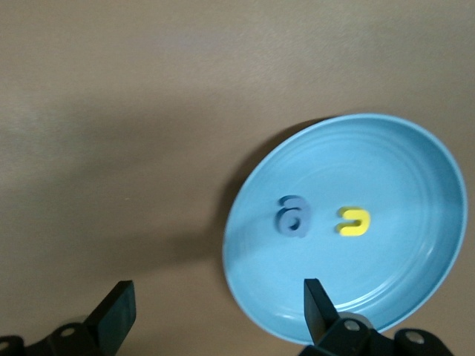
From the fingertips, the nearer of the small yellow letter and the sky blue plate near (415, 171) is the small yellow letter.
